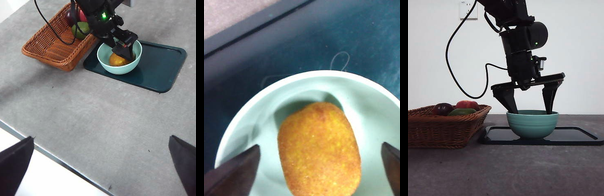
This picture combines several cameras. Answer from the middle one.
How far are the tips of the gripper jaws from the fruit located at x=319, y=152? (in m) 0.004m.
